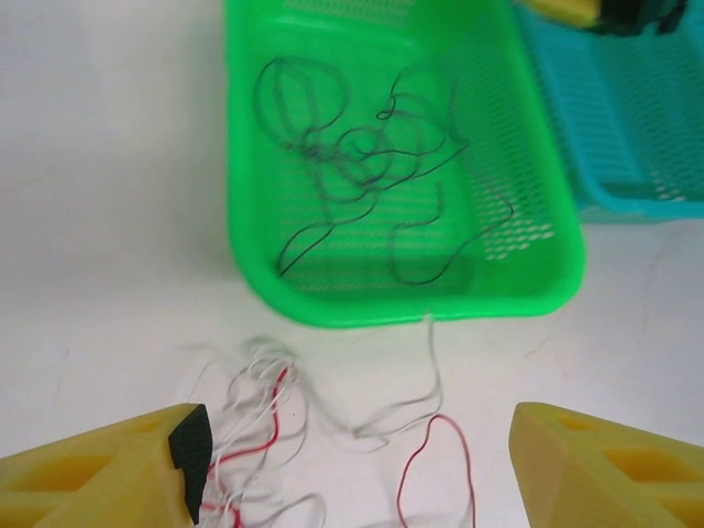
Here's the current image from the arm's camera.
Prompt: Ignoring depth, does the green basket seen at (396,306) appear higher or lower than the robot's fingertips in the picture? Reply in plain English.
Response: In the picture, the green basket seen at (396,306) appears higher than the robot's fingertips.

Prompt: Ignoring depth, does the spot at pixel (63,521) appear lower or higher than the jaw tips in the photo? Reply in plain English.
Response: The spot at pixel (63,521) is lower in the photo.

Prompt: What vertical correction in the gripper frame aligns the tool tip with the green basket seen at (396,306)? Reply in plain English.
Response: The up/down offset of the green basket seen at (396,306) from the tool axis, in the gripper's frame, is 0.066 m down.

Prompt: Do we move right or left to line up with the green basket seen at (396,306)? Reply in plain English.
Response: With the gripper as reference, the green basket seen at (396,306) sits to the right.

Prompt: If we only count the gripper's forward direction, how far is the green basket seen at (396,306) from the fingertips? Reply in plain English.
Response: In the gripper's forward direction, the gap from the tips to the green basket seen at (396,306) measures 0.157 m.

